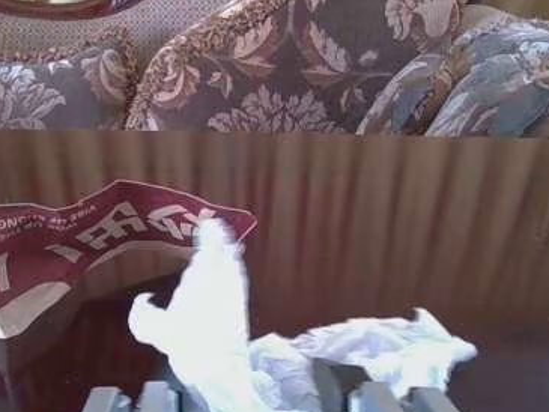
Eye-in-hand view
Estimate the camera's range to the spot at pixel 145,121.
(A) 1.3 metres
(B) 2.2 metres
Answer: A
How far does the camera sit from the spot at pixel 254,66?
(A) 0.7 metres
(B) 1.3 metres
(C) 0.4 metres
Answer: B
Depth of the spot at pixel 286,104 from the viewer?
(A) 11.3 metres
(B) 1.3 metres
(C) 2.7 metres
(D) 5.5 metres
Answer: B
Is the spot at pixel 534,181 located more distant from the camera compared to the spot at pixel 361,106?
(A) No
(B) Yes
Answer: A
Give me the range from the camera to the spot at pixel 56,391.
(A) 0.6 metres
(B) 0.2 metres
(C) 0.3 metres
Answer: B
